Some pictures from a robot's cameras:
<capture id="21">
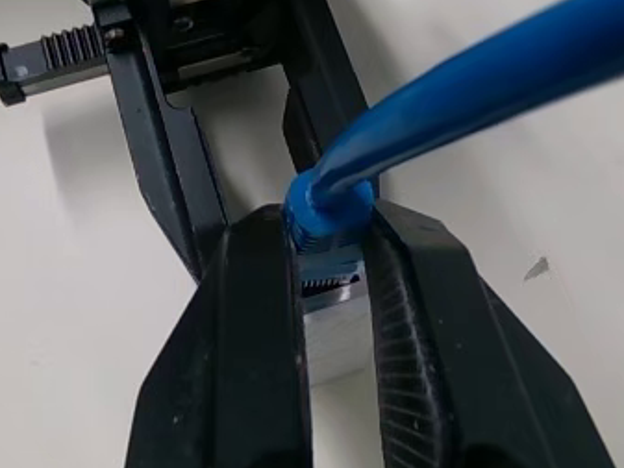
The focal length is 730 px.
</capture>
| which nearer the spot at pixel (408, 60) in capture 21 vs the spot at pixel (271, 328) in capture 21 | spot at pixel (271, 328) in capture 21 |
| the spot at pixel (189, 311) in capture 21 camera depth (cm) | 7.3 |
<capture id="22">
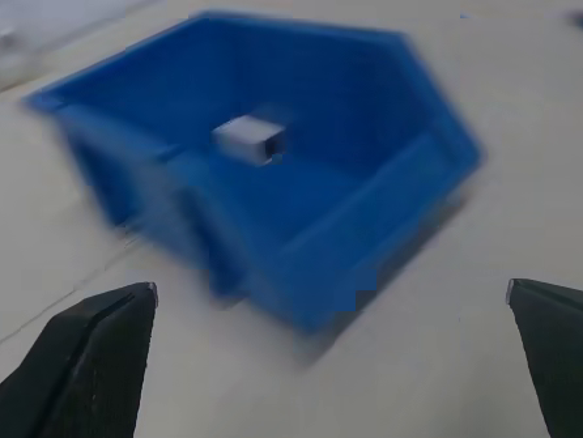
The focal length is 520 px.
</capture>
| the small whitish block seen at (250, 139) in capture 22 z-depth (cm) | 30.4 |
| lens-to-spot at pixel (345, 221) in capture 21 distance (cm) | 8.8 |
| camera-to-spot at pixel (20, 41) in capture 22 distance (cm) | 54.2 |
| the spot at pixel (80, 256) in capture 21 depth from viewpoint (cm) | 16.8 |
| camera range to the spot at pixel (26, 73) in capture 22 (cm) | 53.7 |
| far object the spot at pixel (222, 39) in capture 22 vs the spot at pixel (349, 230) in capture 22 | spot at pixel (222, 39) in capture 22 |
